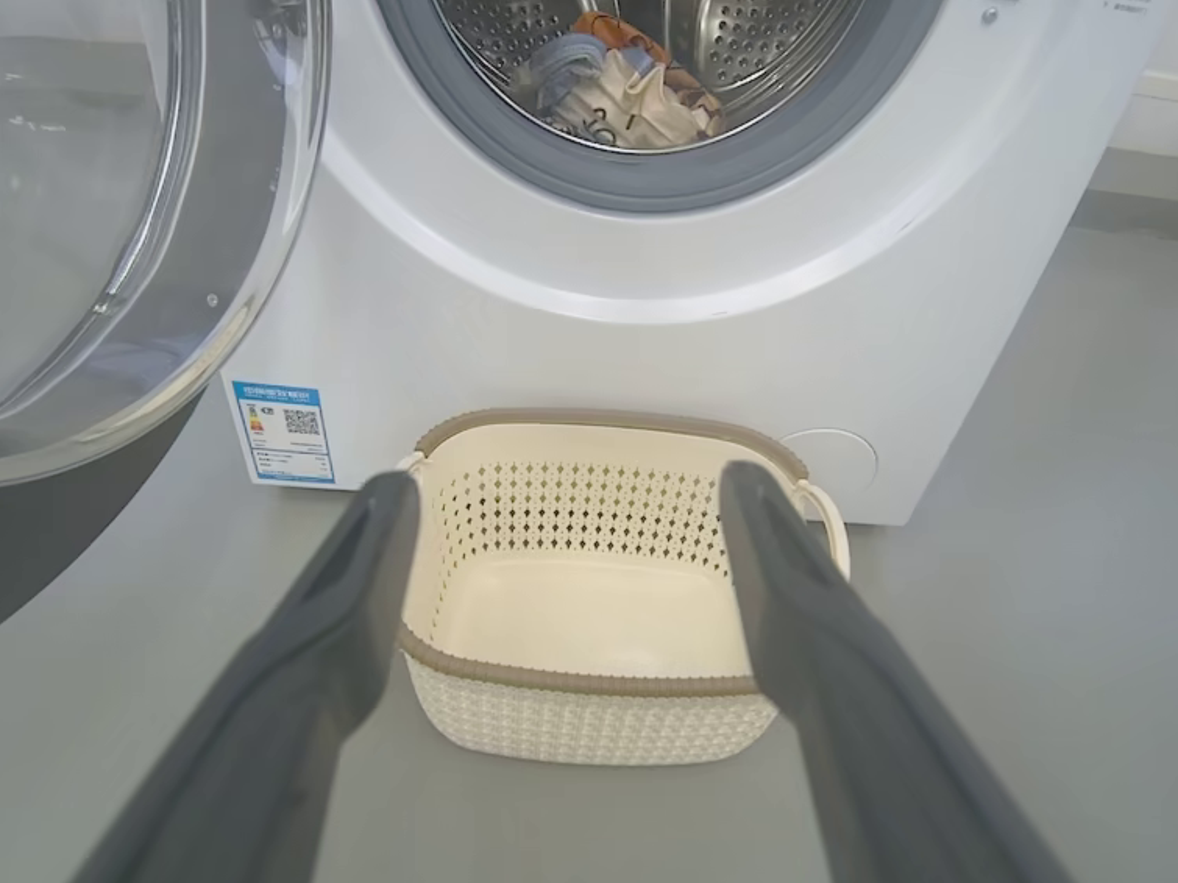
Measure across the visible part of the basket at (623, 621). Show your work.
Physical size ≈ 23.0 cm
Opposite edges: (622, 764), (625, 414)
Size in pixels = sqrt((625 - 622)^2 + (764 - 414)^2) = 350 px
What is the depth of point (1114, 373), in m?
0.916
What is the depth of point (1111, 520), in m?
0.707
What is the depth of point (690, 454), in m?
0.569
